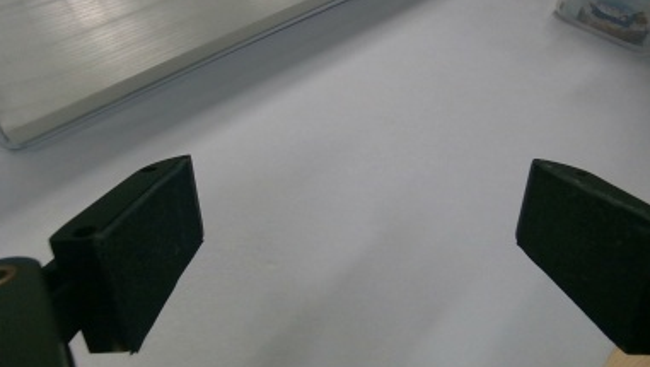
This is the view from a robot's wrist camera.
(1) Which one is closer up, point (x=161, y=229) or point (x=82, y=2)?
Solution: point (x=161, y=229)
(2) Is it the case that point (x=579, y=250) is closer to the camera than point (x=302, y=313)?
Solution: Yes.
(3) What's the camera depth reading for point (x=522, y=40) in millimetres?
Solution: 283
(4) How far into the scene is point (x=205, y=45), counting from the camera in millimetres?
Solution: 244
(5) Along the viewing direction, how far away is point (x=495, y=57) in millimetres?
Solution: 268
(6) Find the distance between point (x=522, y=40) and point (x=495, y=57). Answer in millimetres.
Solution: 37
